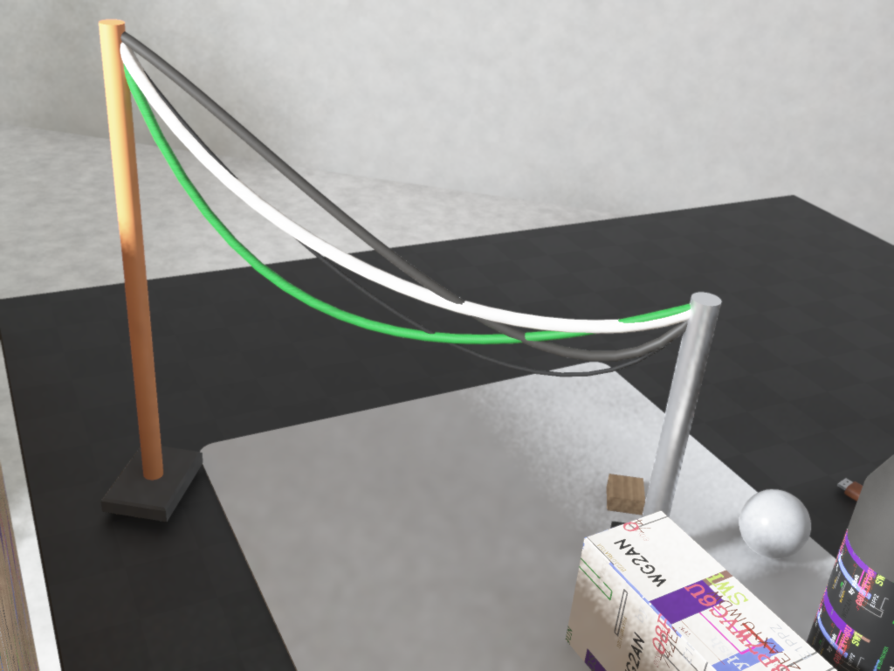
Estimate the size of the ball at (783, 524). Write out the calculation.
True size ≈ 5.5 cm
Opposite edges: (739, 524), (810, 524)
Size in pixels = 810 - 739 = 71 px
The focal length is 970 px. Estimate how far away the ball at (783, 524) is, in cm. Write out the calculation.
Depth = focal length × true size / size in pixels = 970 × 5.5 / 71 = 75.1 cm
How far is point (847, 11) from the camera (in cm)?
322.8
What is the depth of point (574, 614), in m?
0.696
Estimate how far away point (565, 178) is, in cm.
369.7
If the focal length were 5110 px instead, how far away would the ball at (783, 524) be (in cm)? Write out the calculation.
Depth = focal length × true size / size in pixels = 5110 × 5.5 / 71 = 395.8 cm
